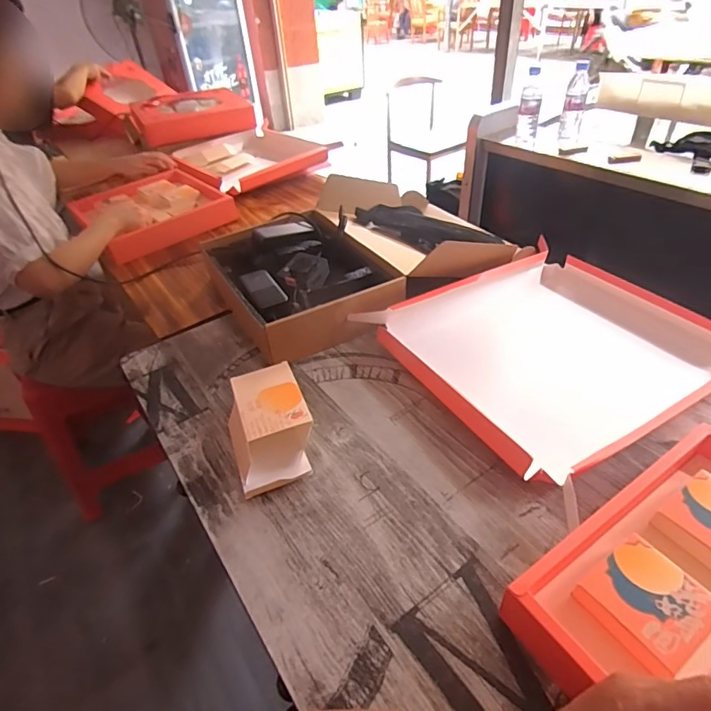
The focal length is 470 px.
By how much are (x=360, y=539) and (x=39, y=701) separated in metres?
1.113

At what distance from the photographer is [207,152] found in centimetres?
154.8

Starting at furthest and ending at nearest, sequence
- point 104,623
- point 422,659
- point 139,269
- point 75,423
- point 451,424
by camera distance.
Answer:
point 75,423 > point 104,623 > point 139,269 > point 451,424 > point 422,659

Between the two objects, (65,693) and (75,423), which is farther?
(75,423)

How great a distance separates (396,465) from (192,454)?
0.894 ft

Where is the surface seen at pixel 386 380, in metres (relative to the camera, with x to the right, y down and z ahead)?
(0.048, 0.038, 0.710)

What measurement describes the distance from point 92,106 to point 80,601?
6.098 ft

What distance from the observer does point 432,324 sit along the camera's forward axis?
79.4 centimetres

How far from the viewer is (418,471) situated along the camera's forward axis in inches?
22.69

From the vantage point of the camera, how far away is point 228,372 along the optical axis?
74.8 centimetres

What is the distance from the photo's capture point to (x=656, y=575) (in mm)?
412

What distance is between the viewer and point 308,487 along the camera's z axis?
22.31 inches

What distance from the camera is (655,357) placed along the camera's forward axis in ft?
2.341

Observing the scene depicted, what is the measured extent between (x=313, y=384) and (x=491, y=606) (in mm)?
384

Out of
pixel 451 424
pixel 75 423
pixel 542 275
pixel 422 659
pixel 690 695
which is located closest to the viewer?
pixel 690 695

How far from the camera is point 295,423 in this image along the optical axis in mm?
592

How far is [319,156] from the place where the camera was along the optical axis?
142.6 centimetres

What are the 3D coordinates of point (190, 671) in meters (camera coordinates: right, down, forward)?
(-0.397, 0.761, 1.123)

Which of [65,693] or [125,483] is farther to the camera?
[125,483]

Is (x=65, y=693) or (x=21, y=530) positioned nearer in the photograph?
(x=65, y=693)

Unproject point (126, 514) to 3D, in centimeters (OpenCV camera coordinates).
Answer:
(-68.9, 47.9, 140.2)

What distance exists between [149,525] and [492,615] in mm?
1214

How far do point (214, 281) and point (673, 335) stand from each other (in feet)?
2.827
